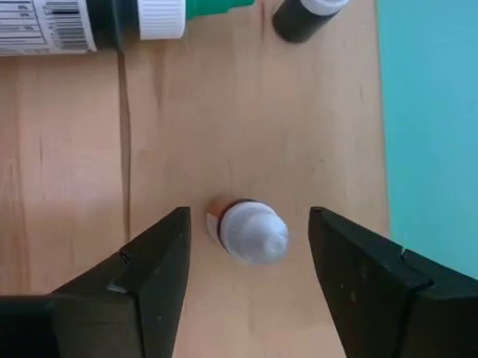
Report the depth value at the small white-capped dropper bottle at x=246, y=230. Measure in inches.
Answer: 4.0in.
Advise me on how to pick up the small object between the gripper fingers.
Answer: Centre the fingers around it and close them gently on its sides so it doesn't tip or slip.
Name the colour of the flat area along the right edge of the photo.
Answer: It is teal, a bluish green.
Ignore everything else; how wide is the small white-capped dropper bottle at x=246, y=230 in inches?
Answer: 0.8in.
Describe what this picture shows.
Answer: A black two-fingered gripper is open around a small object with a whitish top on a wooden surface, with a labelled container lying at the upper left, a dark object with a white top nearby, and a teal area along the right.
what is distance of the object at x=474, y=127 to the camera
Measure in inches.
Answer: 6.1in.
